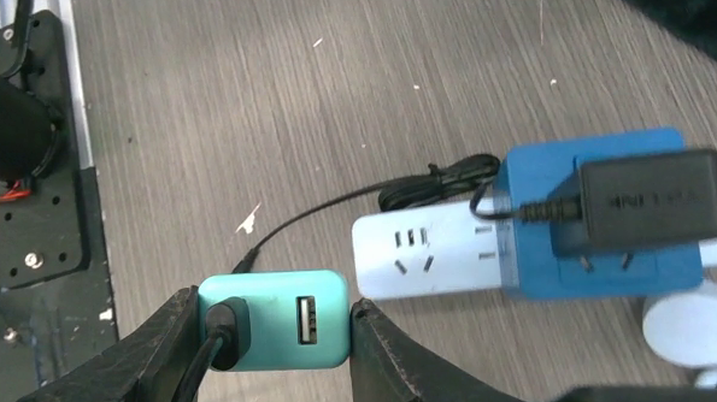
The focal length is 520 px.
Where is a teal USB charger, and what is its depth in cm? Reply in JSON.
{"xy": [297, 300], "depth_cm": 13.3}
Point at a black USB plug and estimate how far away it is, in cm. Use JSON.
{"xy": [651, 196], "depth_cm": 14.1}
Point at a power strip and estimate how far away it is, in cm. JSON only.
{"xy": [428, 252], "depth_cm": 25.9}
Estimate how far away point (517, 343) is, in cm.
26.5
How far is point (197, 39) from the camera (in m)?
0.351
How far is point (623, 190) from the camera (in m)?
0.144
